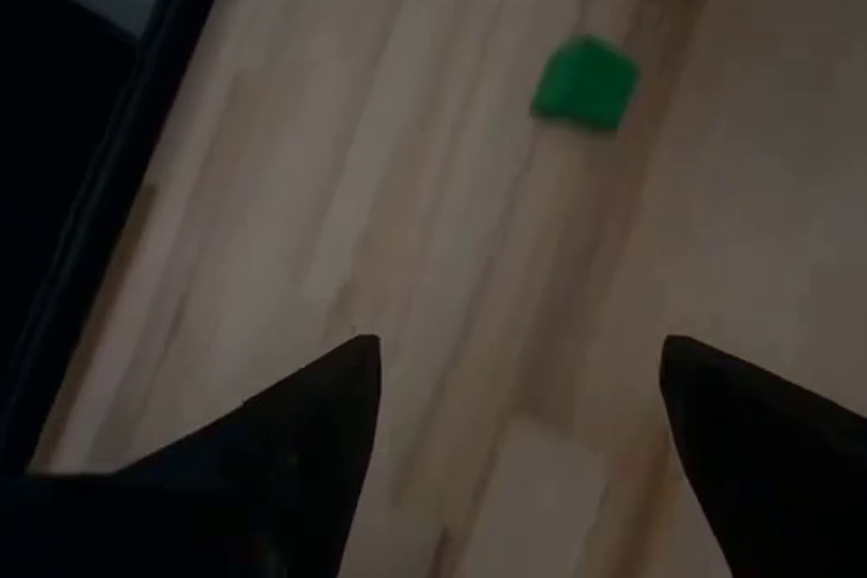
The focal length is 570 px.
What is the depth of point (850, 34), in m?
0.209
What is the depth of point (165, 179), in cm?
32.0
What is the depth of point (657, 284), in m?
0.215
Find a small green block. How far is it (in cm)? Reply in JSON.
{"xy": [587, 84], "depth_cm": 24.1}
